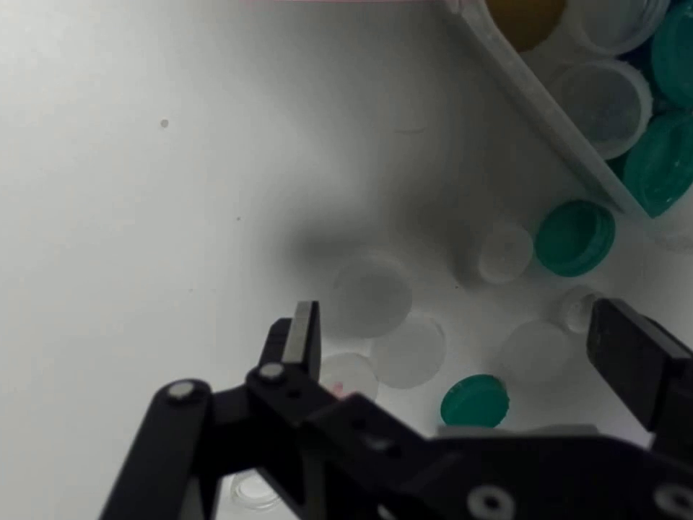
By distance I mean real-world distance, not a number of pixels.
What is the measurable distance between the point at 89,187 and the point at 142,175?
1.9cm

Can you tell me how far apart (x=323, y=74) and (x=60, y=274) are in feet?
0.42

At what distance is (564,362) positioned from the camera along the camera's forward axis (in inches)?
11.50

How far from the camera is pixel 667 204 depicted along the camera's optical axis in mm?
218

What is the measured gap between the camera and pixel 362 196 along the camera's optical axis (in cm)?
21.3

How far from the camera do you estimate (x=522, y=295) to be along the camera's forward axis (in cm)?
26.2

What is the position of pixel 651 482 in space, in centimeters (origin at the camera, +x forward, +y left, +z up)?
(7.0, -4.4, -3.2)

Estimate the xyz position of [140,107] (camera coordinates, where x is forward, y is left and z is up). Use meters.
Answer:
(0.176, 0.073, 0.054)

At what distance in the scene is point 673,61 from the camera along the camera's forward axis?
0.18m

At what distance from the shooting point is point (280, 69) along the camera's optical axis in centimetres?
18.2

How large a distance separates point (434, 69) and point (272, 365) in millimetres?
139

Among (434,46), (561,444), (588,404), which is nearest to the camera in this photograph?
(561,444)

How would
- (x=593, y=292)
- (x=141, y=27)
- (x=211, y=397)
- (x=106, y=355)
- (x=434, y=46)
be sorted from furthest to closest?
(x=593, y=292) > (x=106, y=355) > (x=434, y=46) > (x=141, y=27) > (x=211, y=397)

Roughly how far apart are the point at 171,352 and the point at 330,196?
3.93 inches

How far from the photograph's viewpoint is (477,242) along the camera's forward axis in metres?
0.24

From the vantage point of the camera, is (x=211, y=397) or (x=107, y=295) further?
(x=107, y=295)

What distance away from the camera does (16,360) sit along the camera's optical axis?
8.14 inches

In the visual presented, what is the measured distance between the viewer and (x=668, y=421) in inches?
3.54

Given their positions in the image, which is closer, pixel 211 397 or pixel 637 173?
pixel 211 397

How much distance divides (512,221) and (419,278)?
54 millimetres

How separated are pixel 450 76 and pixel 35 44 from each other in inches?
5.78

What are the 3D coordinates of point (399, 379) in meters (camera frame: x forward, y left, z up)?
(0.258, -0.028, -0.062)

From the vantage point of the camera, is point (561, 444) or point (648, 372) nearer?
point (561, 444)
